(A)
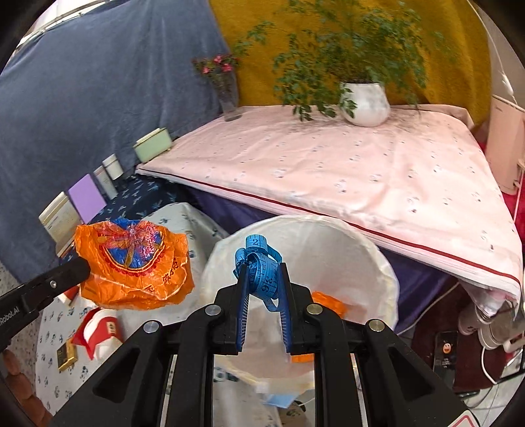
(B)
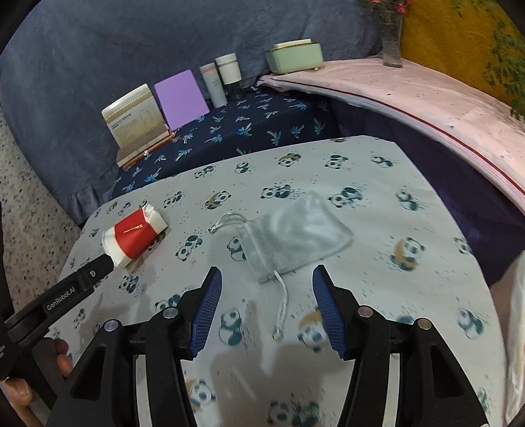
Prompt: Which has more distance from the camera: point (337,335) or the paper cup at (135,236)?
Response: paper cup at (135,236)

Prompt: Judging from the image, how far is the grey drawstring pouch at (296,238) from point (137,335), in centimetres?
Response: 15.7

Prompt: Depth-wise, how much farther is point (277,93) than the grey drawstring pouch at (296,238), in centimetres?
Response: 51.8

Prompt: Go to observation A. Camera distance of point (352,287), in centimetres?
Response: 31.1

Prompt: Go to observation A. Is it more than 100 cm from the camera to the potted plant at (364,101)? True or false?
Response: false

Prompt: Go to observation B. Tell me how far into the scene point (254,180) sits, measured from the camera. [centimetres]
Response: 28.2

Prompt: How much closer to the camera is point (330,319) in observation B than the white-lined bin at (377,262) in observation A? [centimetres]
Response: 13.5

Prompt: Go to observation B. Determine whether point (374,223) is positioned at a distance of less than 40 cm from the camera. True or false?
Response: true

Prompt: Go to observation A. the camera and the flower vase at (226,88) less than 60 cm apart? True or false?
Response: false

